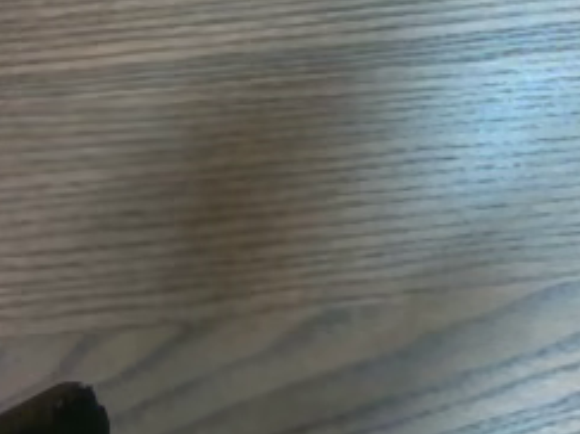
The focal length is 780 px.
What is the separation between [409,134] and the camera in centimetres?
27.1

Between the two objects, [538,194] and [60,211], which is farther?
[60,211]

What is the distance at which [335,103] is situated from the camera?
273mm

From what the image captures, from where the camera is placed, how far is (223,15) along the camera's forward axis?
276mm

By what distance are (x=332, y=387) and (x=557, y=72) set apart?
13.7 cm

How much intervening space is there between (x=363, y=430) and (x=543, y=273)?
0.085m

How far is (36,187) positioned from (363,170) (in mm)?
111

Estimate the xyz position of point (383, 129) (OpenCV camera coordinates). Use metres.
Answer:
(0.032, -0.030, 0.272)

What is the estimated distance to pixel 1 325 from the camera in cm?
29.8

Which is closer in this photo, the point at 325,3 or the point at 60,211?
the point at 325,3

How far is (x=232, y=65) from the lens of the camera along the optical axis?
0.909 ft

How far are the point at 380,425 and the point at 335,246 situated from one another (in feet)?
0.217

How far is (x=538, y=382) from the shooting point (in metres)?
0.273

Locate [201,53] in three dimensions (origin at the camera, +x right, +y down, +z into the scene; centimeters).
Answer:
(-2.9, -5.7, 27.8)

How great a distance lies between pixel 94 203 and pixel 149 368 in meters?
0.060

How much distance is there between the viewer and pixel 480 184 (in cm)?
26.9

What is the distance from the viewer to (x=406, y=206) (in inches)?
10.76

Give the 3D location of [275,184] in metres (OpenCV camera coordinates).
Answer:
(-0.004, -0.011, 0.279)

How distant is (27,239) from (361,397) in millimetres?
126

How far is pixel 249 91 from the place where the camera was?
277 millimetres
